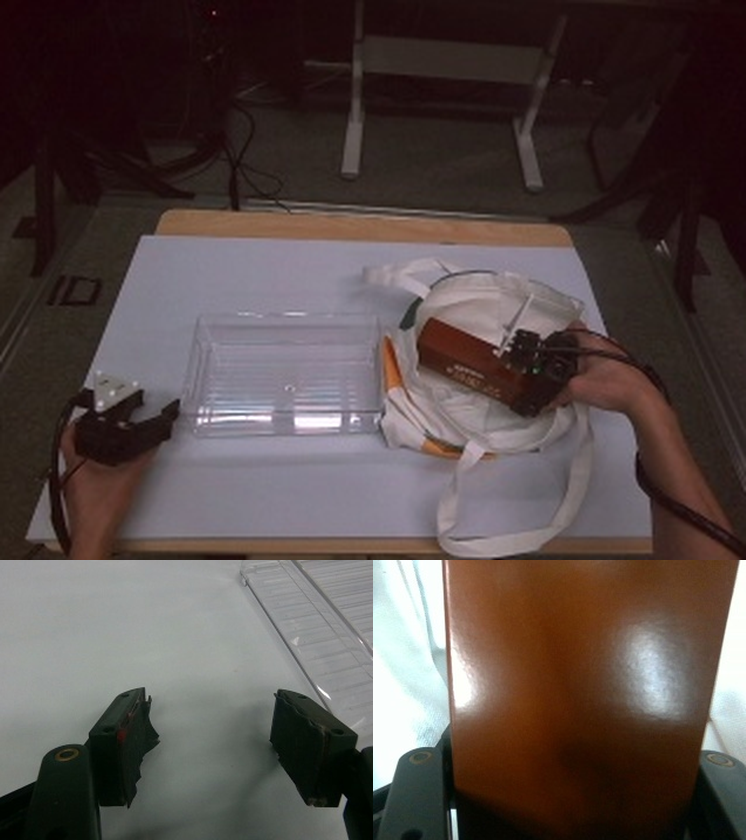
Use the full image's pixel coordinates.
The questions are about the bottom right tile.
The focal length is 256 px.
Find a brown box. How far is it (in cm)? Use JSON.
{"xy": [584, 695], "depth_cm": 6.3}
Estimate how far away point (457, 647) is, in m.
0.061
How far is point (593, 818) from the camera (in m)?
0.070
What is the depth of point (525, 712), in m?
0.064
